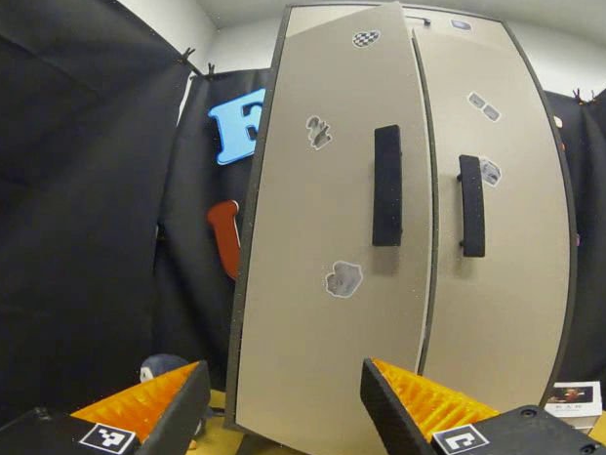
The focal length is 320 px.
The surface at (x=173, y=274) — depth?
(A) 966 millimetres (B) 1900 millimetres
(A)
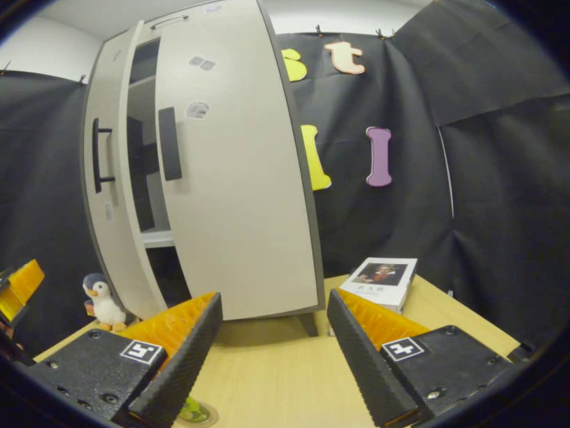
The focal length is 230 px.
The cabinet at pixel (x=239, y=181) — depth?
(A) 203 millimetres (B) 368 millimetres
(B)
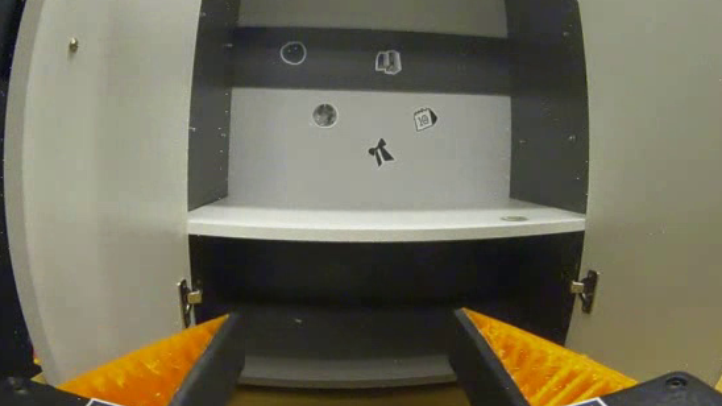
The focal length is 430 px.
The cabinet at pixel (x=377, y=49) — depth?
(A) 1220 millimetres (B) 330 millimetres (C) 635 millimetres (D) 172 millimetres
(C)
